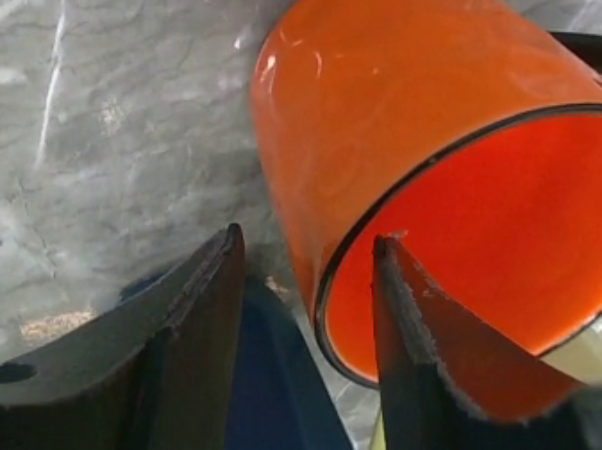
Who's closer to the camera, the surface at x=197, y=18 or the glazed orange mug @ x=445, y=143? the glazed orange mug @ x=445, y=143
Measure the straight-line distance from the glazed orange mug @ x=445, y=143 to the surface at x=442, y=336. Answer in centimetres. 4.9 centimetres
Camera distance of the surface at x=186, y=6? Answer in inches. 7.3 inches
